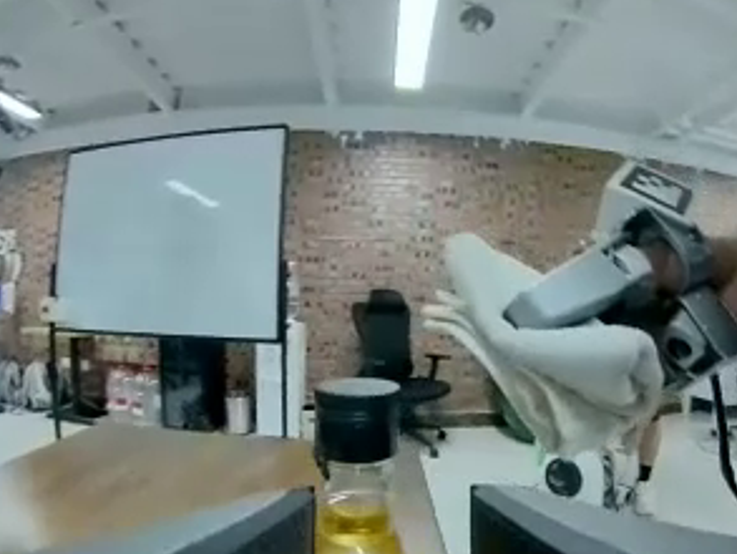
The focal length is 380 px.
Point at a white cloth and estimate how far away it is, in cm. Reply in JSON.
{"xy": [587, 384], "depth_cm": 18.8}
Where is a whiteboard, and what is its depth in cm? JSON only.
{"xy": [169, 227], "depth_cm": 145.1}
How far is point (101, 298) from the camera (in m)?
1.444
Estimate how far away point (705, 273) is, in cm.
19.9
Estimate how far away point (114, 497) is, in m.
0.349
